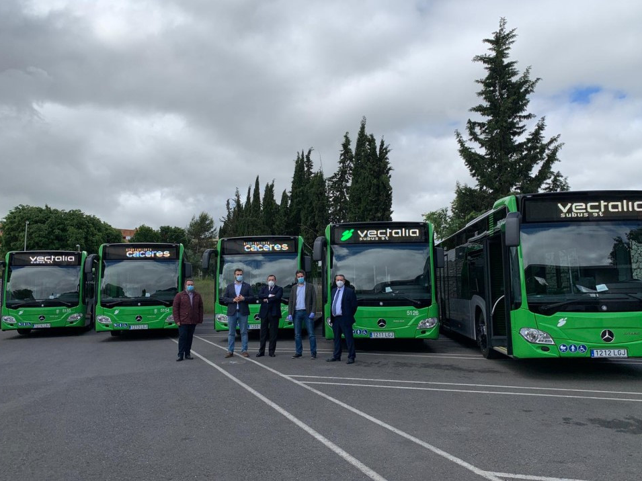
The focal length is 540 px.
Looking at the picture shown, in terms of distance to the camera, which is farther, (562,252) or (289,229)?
(289,229)

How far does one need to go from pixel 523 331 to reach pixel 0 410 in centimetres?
746

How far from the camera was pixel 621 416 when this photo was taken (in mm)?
6230

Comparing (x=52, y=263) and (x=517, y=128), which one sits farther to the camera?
(x=517, y=128)

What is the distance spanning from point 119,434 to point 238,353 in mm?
7237

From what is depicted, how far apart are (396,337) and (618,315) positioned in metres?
4.77

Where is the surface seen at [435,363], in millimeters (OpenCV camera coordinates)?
(2322, 2491, 10942)

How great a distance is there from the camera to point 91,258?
57.5ft

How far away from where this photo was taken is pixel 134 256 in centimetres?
1658

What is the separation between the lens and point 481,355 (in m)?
12.4

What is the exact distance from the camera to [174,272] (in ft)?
54.5

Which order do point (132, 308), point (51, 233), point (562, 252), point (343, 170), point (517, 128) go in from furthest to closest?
point (51, 233)
point (343, 170)
point (517, 128)
point (132, 308)
point (562, 252)

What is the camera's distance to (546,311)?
8.42m

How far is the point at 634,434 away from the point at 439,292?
33.2ft

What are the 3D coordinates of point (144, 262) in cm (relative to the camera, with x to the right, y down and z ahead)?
(-538, 67, 1656)

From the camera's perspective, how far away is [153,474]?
4410 mm

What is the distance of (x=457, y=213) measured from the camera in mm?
32965

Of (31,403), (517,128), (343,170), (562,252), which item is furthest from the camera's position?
(343,170)

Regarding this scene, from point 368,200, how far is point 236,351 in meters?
26.3

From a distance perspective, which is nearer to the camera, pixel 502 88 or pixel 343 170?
pixel 502 88

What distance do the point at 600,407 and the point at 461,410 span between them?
1738mm

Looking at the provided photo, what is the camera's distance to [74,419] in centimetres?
630

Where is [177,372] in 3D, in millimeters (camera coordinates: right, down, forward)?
(-2596, 2384, 9818)
